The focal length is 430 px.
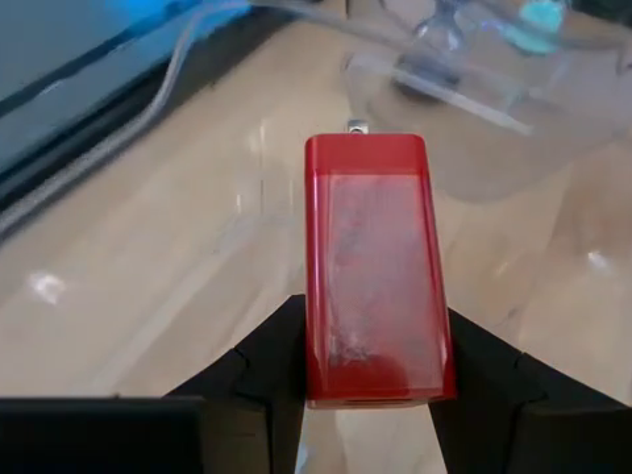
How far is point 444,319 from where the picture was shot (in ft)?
0.255

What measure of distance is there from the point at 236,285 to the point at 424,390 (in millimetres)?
146

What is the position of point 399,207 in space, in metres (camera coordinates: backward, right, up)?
(-0.085, 0.017, 0.006)

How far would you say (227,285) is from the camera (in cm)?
20.7

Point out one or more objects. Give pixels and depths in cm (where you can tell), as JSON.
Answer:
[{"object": "prongs", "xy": [357, 127]}, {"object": "red block", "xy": [371, 265], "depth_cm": 8.1}]

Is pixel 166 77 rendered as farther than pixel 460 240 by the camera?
Yes

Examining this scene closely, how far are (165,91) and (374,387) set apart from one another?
25.6cm

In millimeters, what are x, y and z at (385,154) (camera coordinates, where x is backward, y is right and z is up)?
(-90, 15, 17)

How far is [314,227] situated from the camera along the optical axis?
0.085 m

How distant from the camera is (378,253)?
82 mm

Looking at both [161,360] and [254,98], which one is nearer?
[161,360]

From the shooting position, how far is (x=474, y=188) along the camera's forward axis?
0.258m

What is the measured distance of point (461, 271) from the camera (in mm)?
223

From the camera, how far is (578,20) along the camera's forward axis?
398 millimetres

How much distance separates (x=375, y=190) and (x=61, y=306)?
17.2 centimetres

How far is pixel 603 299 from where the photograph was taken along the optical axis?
8.63 inches

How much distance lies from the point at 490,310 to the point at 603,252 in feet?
0.280

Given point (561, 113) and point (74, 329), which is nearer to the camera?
point (74, 329)
